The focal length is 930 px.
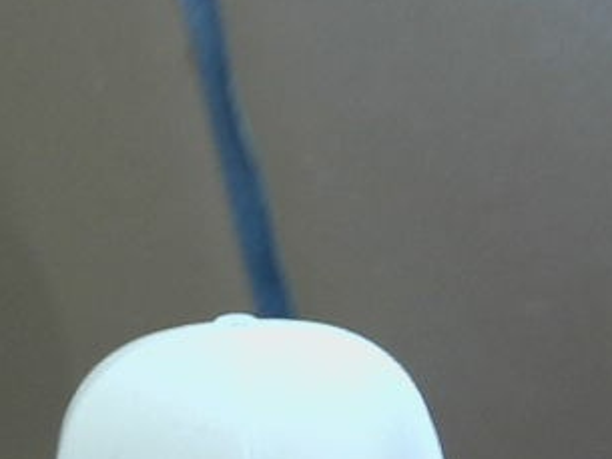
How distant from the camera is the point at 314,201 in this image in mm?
239

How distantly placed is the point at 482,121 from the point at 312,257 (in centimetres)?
6.0

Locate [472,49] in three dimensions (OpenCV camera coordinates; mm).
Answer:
(44, -48, 254)

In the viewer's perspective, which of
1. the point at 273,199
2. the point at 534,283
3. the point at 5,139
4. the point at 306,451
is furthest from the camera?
the point at 534,283

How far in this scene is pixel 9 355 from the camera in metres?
0.215

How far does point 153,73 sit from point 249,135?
0.094 ft

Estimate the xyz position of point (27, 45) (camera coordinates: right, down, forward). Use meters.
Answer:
(-0.067, -0.044, 0.217)

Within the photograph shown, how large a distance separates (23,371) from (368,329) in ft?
0.286

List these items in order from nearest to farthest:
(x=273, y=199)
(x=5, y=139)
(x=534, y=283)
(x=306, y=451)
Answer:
1. (x=306, y=451)
2. (x=5, y=139)
3. (x=273, y=199)
4. (x=534, y=283)

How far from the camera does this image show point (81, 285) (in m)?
0.220

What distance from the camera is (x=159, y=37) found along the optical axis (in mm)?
227

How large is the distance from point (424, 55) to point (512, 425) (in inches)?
3.94

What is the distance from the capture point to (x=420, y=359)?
24.8cm

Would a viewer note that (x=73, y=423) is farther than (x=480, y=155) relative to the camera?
No

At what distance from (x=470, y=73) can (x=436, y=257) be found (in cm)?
5.0

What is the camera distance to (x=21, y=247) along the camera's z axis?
21.6cm

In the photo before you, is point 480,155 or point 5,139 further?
point 480,155

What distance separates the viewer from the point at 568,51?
26.2 cm

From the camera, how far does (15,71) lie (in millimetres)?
216

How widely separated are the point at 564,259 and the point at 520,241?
0.045 ft

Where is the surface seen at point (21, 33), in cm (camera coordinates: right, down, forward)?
(-6.8, -4.7, 21.6)

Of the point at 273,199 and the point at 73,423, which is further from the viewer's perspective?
the point at 273,199

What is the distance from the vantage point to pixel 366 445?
126mm
